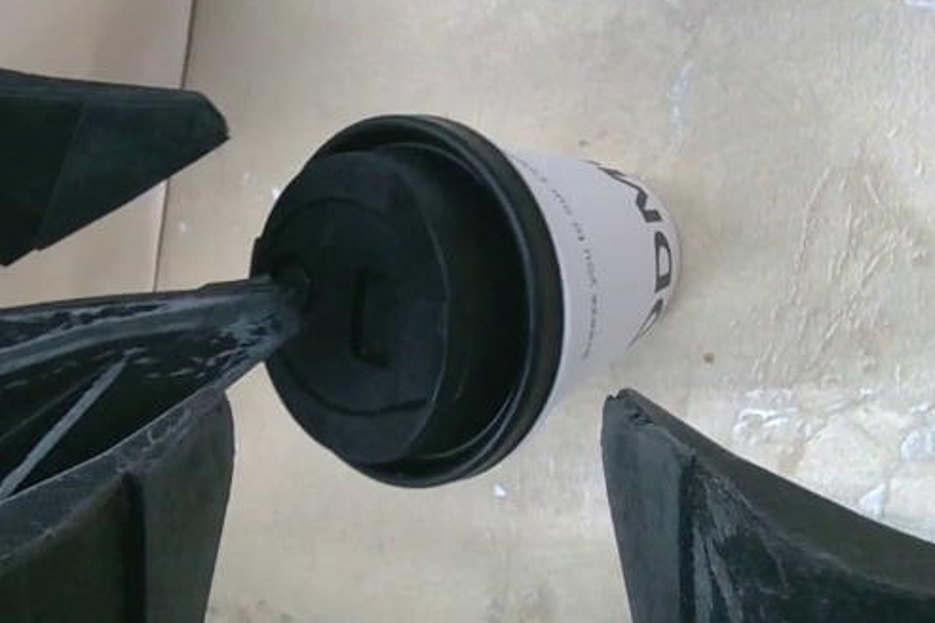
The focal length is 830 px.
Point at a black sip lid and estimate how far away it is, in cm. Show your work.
Pixel: (407, 251)
Opposite edges: (381, 118), (439, 484)
Size in pixels = sqrt((439 - 381)^2 + (484 - 118)^2) = 371 px
Physical size: about 8.5 cm
Depth = focal length * physical size / size in pixels = 830 * 8.5 / 371 = 19.0 cm
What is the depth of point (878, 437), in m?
0.244
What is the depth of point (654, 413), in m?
0.129
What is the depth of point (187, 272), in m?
0.424
